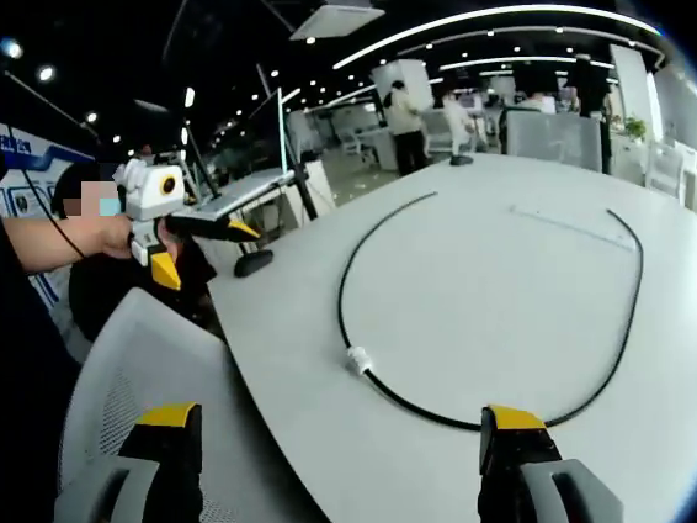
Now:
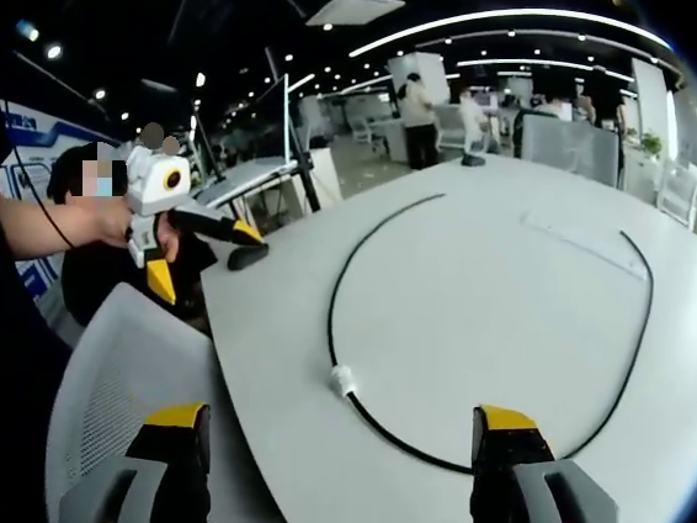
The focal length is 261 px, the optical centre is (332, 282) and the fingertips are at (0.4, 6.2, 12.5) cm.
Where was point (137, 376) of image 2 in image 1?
[156, 377]
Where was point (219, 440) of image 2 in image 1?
[244, 437]
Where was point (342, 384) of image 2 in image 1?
[358, 363]
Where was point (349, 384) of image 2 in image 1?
[364, 362]
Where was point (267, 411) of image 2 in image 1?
[288, 399]
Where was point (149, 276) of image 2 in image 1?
[154, 269]
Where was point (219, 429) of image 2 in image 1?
[243, 427]
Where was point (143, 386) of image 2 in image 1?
[163, 386]
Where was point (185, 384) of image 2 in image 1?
[204, 385]
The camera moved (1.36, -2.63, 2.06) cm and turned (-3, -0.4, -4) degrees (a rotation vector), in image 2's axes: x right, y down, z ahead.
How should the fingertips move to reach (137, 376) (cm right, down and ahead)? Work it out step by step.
Same point in image 1: (156, 377)
Lens distortion: too large to triangulate
Estimated depth: about 21.9 cm
Right of the camera: about -22.0 cm
Down from the camera: about 10.6 cm
Offset = (right, down, depth) - fingertips = (-22.0, 10.6, 21.9) - (0.4, 6.2, 12.5) = (-22.4, 4.4, 9.4) cm
Between the fingers? no
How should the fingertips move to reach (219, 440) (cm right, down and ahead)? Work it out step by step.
Same point in image 1: (244, 437)
Lens distortion: too large to triangulate
Estimated depth: about 23.1 cm
Right of the camera: about -12.5 cm
Down from the camera: about 17.5 cm
Offset = (right, down, depth) - fingertips = (-12.5, 17.5, 23.1) - (0.4, 6.2, 12.5) = (-12.9, 11.3, 10.6) cm
Between the fingers? no
